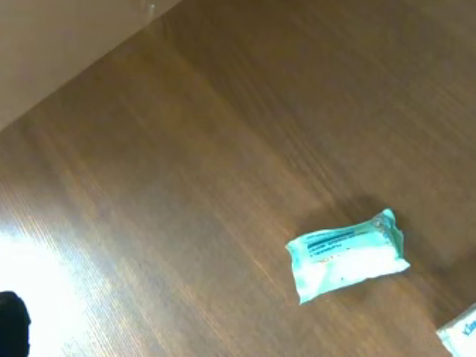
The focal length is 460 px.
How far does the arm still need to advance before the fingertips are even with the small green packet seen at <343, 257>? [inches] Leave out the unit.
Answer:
11.4
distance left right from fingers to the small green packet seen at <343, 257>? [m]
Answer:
right 0.056
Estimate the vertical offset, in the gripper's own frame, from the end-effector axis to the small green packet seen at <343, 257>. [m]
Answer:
down 0.216
